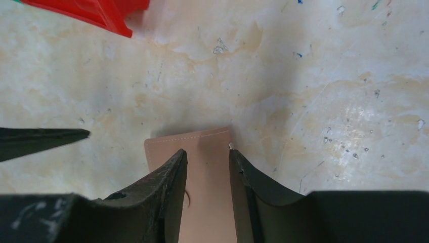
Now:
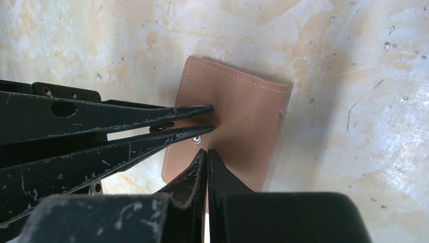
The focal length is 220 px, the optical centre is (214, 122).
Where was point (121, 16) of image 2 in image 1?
[110, 73]
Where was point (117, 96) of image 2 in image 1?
[100, 142]
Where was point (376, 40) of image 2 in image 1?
[319, 134]
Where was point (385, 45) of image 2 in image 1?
[325, 139]
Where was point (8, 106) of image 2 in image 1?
moved
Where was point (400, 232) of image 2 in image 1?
out of view
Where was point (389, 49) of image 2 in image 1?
[327, 142]
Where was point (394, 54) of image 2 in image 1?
[330, 145]
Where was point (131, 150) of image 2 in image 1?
moved
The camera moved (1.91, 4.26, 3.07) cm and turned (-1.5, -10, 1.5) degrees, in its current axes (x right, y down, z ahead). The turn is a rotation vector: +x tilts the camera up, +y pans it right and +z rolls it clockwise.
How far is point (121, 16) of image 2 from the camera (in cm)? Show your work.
Match in image 1: (110, 73)
Lens distortion: small
Corrected for the turn = (110, 73) rotated by (1.5, 10, -1.5) degrees = (152, 72)
Disparity in y = 72 - 16 = 56 px
Pixels from centre = 72 - 122 = -50 px
Depth = (focal length · move down - pixels from centre · move ahead) / disparity = (220 · 4.26 - (-50) · 3.07) / 56 = (937.2 - (-153.5)) / 56 = 1090.7 / 56 = 19.5 cm
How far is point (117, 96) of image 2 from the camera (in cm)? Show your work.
Match in image 1: (100, 142)
Lens distortion: small
Corrected for the turn = (100, 142) rotated by (1.5, 10, -1.5) degrees = (146, 137)
Disparity in y = 137 - 96 = 41 px
Pixels from centre = 137 - 122 = 15 px
Depth = (focal length · move down - pixels from centre · move ahead) / disparity = (220 · 4.26 - 15 · 3.07) / 41 = (937.2 - 46.05) / 41 = 891.15 / 41 = 21.7 cm
